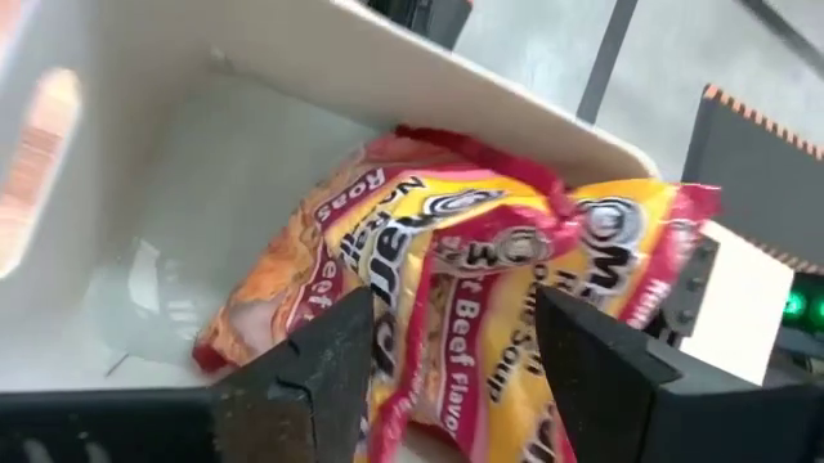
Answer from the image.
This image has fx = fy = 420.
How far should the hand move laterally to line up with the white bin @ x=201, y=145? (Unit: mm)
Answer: left 101 millimetres
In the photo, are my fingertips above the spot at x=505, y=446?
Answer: yes
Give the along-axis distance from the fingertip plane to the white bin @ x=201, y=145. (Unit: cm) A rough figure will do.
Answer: 8 centimetres
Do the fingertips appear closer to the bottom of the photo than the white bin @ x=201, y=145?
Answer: yes
